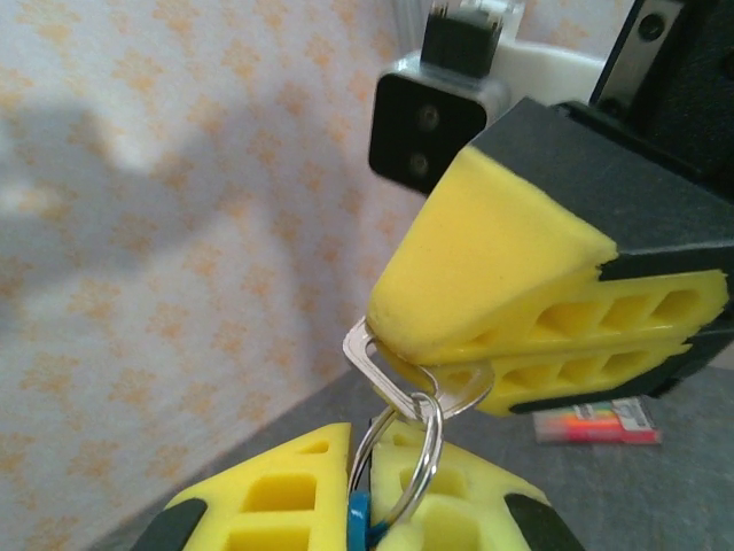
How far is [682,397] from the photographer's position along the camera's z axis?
576mm

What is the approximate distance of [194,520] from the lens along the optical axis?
5.8 centimetres

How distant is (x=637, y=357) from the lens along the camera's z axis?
0.092m

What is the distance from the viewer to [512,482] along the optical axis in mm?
66

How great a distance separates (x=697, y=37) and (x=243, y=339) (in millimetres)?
657

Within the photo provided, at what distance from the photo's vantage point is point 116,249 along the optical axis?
559 millimetres

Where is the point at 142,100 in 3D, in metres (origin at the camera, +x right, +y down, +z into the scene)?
(-0.271, -0.218, 0.555)

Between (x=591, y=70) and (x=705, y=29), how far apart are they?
3.6 cm

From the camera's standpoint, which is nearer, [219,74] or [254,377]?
[219,74]

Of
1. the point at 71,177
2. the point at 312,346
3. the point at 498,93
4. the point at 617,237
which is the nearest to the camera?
the point at 617,237

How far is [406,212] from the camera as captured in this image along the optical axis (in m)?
0.888

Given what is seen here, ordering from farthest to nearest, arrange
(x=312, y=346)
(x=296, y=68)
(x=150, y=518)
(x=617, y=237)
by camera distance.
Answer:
(x=312, y=346) > (x=296, y=68) > (x=150, y=518) > (x=617, y=237)

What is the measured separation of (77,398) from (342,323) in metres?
0.415

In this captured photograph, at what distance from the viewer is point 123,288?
568mm

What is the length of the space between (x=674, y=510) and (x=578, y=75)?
48.9 centimetres

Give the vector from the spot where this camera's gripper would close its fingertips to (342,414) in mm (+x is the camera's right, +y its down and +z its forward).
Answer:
(-30, 177, 596)

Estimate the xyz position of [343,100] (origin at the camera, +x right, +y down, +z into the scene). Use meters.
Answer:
(-0.030, -0.295, 0.756)

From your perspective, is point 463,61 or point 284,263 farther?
point 284,263

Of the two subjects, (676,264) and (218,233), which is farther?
(218,233)

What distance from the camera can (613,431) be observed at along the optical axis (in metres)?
0.530

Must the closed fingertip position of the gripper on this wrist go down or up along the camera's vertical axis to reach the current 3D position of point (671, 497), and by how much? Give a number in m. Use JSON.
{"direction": "down", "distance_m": 0.189}

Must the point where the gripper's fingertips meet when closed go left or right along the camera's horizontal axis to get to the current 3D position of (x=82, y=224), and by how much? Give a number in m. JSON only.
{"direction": "left", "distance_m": 0.333}

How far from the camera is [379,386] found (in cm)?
7.6

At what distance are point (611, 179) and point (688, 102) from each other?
0.039 m

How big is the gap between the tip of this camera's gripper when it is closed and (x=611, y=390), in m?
0.055

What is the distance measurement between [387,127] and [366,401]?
612mm

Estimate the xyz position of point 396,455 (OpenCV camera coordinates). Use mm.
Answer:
(6, 30, 75)
